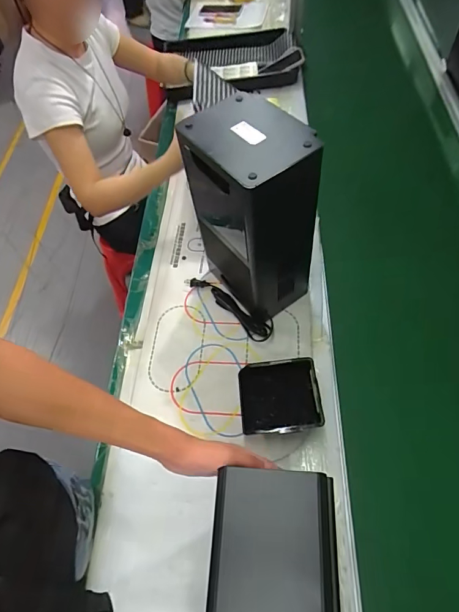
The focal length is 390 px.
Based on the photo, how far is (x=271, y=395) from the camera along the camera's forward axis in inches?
26.93

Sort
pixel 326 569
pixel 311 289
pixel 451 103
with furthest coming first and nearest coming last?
pixel 451 103 > pixel 311 289 > pixel 326 569

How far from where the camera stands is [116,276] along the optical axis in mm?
1428

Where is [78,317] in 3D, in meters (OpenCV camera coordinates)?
(-0.780, 0.058, 2.025)

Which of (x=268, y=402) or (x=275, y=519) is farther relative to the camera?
(x=268, y=402)

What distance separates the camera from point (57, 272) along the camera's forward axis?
79.48 inches

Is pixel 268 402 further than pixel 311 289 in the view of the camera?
No

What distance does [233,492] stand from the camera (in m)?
0.48

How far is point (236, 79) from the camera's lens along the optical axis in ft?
4.06

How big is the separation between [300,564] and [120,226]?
1008 mm

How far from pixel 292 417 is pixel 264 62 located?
3.902 ft

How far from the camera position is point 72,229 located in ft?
6.36

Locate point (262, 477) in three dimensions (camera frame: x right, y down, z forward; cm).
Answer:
(4.0, 21.0, 48.2)

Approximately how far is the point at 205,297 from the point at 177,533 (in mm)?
442

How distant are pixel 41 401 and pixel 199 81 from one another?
976 millimetres

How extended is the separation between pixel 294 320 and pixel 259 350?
3.73 inches

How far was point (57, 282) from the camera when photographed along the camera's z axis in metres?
2.03

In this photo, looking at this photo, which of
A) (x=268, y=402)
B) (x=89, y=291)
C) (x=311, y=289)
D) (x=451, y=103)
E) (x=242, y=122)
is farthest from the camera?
(x=89, y=291)

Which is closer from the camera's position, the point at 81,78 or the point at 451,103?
the point at 81,78

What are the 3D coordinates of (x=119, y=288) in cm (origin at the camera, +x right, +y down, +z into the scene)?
(-41.2, -6.5, 146.5)

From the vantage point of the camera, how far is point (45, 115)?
861 millimetres

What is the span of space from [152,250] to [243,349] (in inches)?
13.86

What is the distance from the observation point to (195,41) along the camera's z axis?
153.8cm
